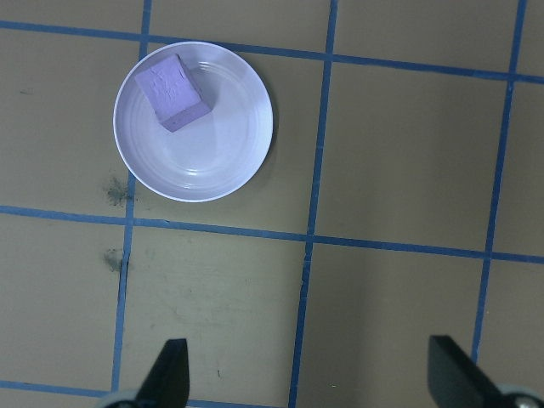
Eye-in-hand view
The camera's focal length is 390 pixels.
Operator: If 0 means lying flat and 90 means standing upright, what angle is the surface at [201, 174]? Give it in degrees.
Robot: Roughly 10°.
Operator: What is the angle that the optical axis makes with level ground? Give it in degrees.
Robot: Roughly 87°.
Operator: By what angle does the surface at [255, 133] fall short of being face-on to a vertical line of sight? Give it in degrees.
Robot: Roughly 27°.
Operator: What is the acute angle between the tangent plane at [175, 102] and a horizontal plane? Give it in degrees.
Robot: Roughly 2°.
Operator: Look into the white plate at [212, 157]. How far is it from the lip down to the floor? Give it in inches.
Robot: Roughly 0.8in.
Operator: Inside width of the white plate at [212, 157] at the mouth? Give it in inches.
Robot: Roughly 7.5in.
